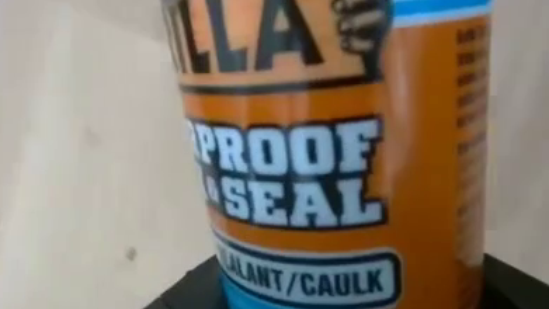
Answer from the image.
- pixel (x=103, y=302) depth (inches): 7.6
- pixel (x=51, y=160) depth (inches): 7.4
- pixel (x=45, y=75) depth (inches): 7.2
